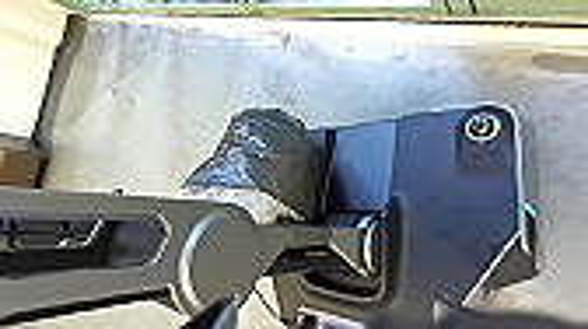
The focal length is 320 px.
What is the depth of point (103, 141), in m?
2.37
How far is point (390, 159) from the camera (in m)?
0.71
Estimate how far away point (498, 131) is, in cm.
57.5
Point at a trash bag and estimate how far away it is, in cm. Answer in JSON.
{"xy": [257, 173], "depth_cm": 61.1}
